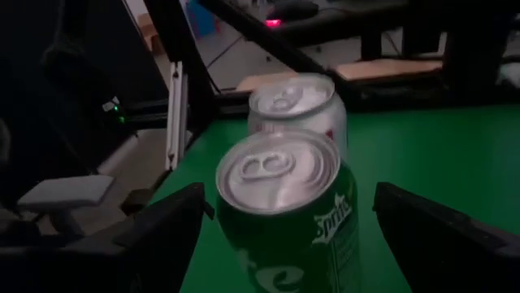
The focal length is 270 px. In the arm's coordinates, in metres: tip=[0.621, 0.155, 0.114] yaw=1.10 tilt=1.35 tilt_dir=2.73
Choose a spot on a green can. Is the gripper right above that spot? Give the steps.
Green can: pixel (284, 215)
Going straight down, the gripper lands at: (288, 193)
Offset right in the picture ~ -0.001 m
Offset up in the picture ~ -0.017 m
Picture right, in the arm's axes = (cos(yaw), sin(yaw)) = (cos(1.10), sin(1.10)) = (0.454, 0.891)
Picture up, in the arm's axes = (-sin(yaw), cos(yaw)) = (-0.891, 0.454)
Move = offset right * picture right + offset up * picture up = -0.001 * (0.454, 0.891) + (-0.017) * (-0.891, 0.454) = (0.015, -0.009) m
Goal = tip + move = (0.621, 0.155) + (0.015, -0.009) = (0.636, 0.146) m
Length of the move = sqrt(0.015**2 + (-0.009)**2) = 0.017 m
Lined up (within 0.02 m)? 0.017 < 0.02, so yes
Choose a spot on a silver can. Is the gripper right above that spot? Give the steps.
Silver can: pixel (298, 101)
Going straight down, the gripper lands at: (288, 193)
Offset right in the picture ~ 0.014 m
Offset up in the picture ~ 0.072 m
Picture right, in the arm's axes = (cos(yaw), sin(yaw)) = (cos(1.10), sin(1.10)) = (0.454, 0.891)
Picture up, in the arm's axes = (-sin(yaw), cos(yaw)) = (-0.891, 0.454)
Move = offset right * picture right + offset up * picture up = 0.014 * (0.454, 0.891) + 0.072 * (-0.891, 0.454) = (-0.058, 0.045) m
Goal = tip + move = (0.621, 0.155) + (-0.058, 0.045) = (0.563, 0.200) m
Length of the move = sqrt((-0.058)**2 + 0.045**2) = 0.073 m
Lined up (within 0.02 m)? 0.073 >= 0.02, so no
